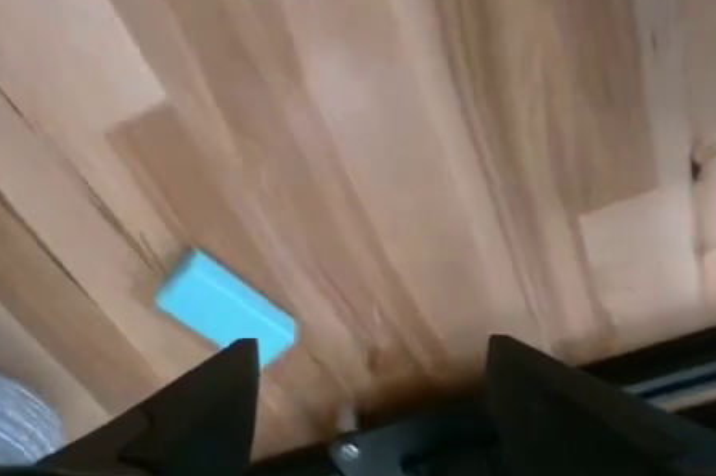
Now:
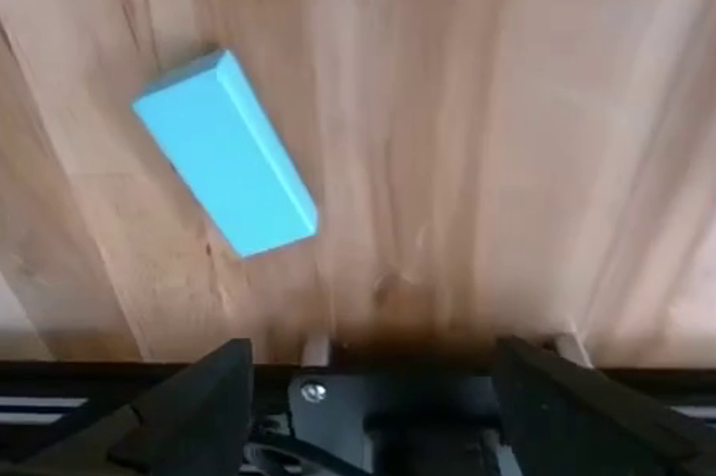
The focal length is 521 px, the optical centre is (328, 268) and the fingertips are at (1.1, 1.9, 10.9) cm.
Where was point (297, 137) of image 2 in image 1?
[262, 281]
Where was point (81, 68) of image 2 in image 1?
[126, 289]
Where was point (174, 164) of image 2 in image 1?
[195, 329]
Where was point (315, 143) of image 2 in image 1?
[274, 281]
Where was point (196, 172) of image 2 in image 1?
[209, 329]
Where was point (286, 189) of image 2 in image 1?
[264, 319]
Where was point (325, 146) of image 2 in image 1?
[281, 280]
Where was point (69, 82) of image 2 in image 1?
[123, 300]
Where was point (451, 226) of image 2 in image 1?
[391, 298]
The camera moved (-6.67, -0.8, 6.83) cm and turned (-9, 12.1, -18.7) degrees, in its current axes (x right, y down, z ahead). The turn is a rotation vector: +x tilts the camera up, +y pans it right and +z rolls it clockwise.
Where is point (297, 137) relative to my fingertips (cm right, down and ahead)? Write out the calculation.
Same point in image 1: (262, 281)
Lens distortion: small
Corrected for the turn = (262, 281) rotated by (9, -12.1, 18.7) degrees = (159, 156)
Parallax in x = 159 − 297 = -138 px
Pixels from centre = 159 − 328 = -169 px
Depth = (focal length × move right − pixels from centre × move ahead) ÷ parallax = (521 × (-6.67) − (-169) × 6.83) ÷ (-138) = (-3475.07 − (-1154.27)) ÷ (-138) = -2320.8 ÷ (-138) = 16.8 cm
Right of the camera = (x − centre x) × depth ÷ focal length = (297 − 328) × 16.8 ÷ 521 = -1.0 cm
Down from the camera = (y − centre y) × depth ÷ focal length = (137 − 268) × 16.8 ÷ 521 = -4.2 cm
From the fingertips = (right, down, depth) − fingertips = (-1.0, -4.2, 16.8) − (1.1, 1.9, 10.9) = (-2.1, -6.1, 5.9) cm
Would the fingertips close on that exact spot? no
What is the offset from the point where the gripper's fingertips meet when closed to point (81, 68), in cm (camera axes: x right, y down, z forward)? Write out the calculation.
Same point in image 1: (126, 289)
Lens distortion: small
Corrected for the turn = (126, 289) rotated by (9, -12.1, 18.7) degrees = (2, 111)
Parallax in x = 2 − 81 = -79 px
Pixels from centre = 2 − 328 = -326 px
Depth = (focal length × move right − pixels from centre × move ahead) ÷ parallax = (521 × (-6.67) − (-326) × 6.83) ÷ (-79) = (-3475.07 − (-2226.58)) ÷ (-79) = -1248.49 ÷ (-79) = 15.8 cm
Right of the camera ≈ -7.6 cm
Down from the camera ≈ -6.2 cm
From the fingertips = (right, down, depth) − fingertips = (-7.6, -6.2, 15.8) − (1.1, 1.9, 10.9) = (-8.7, -8.1, 4.9) cm
Would the fingertips close on that exact spot? no
